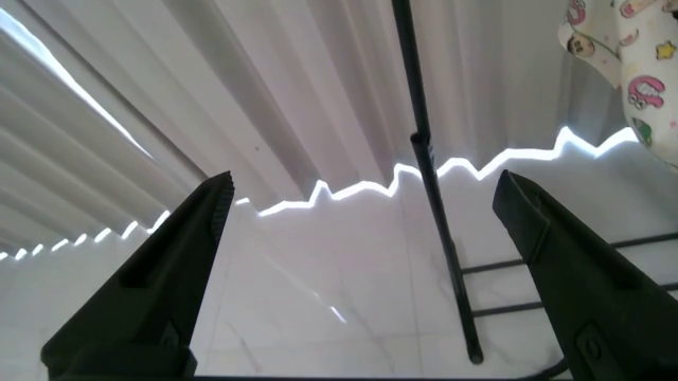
**Question:** Determine the distance from the point at (x=532, y=165) to the point at (x=459, y=278). I need it in metres. Tell me briefly.
**Answer:** Straight line: 0.58 m.

**Question:** From the camera, how far is the point at (x=532, y=165) in metres? Answer in a sentence.
**Answer:** It's roughly 1.29 m from the lens.

**Question:** how far away is the point at (x=324, y=282) from the camera in this shot
I need it in metres. Answer in a sentence.
**Answer:** The depth is 1.31 m.

**Question:** How far off is the point at (x=176, y=163) from whoever took this picture in metres? Answer in a sentence.
**Answer:** It's 1.47 m away.

